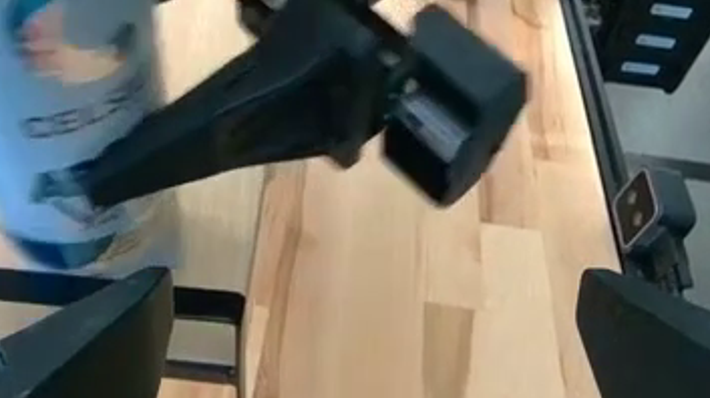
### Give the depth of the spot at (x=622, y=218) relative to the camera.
0.453 m

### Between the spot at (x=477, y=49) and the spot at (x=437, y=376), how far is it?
0.258 m

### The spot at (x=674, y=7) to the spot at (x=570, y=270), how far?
0.492 m

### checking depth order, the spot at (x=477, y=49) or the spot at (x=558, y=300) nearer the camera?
the spot at (x=477, y=49)

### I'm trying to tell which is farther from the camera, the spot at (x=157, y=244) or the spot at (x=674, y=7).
the spot at (x=674, y=7)

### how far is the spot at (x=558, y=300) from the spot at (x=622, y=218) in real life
0.080 m

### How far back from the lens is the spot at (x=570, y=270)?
0.440 m

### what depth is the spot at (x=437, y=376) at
0.379 m

